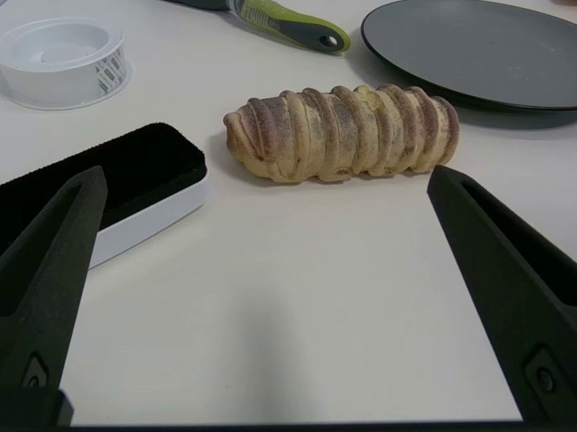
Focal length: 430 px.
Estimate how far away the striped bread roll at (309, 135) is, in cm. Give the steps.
Real size ≈ 14.2 cm
Edge pixels: (227, 140), (458, 126)
Apparent size = √((458 − 227)² + (140 − 126)²) = 231 px
Distance from the camera = focal length × real size ÷ apparent size = 430 × 14.2 ÷ 231 = 26.4 cm
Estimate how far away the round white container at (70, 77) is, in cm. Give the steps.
Real size ≈ 9.0 cm
Edge pixels: (4, 76), (122, 48)
Apparent size = √((122 − 4)² + (76 − 48)²) = 121 px
Distance from the camera = focal length × real size ÷ apparent size = 430 × 9.0 ÷ 121 = 32.0 cm
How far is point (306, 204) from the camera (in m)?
0.258
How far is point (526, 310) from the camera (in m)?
0.080
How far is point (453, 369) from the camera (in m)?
0.183
